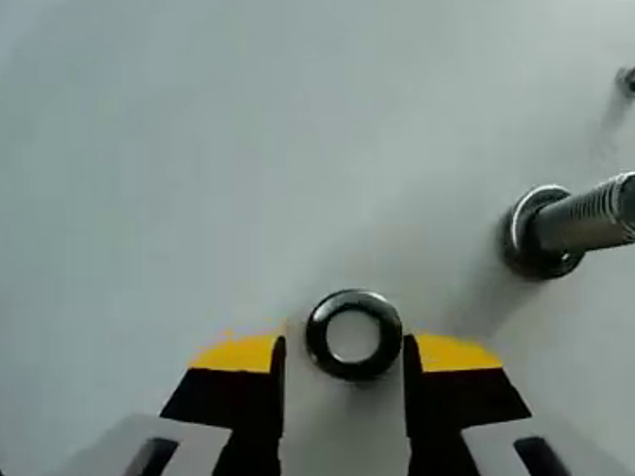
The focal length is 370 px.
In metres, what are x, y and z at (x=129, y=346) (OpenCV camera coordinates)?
(-0.088, 0.055, 0.154)

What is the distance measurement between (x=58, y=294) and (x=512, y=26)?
0.278m

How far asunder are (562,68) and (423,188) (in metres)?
0.102

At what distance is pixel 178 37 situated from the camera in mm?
168

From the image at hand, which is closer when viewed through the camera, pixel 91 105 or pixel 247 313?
pixel 247 313

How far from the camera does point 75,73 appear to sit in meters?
0.176

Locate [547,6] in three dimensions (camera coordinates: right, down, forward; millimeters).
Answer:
(129, -124, 144)

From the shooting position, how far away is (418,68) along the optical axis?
0.492 feet

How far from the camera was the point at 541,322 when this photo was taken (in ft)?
0.437

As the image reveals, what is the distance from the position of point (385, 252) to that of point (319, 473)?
10.3 centimetres

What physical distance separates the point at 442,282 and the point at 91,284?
16.3 cm

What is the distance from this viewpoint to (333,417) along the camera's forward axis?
14.1 cm

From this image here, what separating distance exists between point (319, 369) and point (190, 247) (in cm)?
7.4

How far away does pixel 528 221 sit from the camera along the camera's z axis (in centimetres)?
12.7

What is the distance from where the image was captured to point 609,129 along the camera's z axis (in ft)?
0.442

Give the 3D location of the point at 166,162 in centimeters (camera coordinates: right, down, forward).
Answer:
(-7.2, -3.3, 16.0)

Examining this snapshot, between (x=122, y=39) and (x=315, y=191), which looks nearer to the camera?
(x=315, y=191)

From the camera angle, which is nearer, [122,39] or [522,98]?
[522,98]

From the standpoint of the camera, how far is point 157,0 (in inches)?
6.86

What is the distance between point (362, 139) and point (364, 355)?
0.291 feet

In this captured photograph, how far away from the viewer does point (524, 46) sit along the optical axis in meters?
0.145
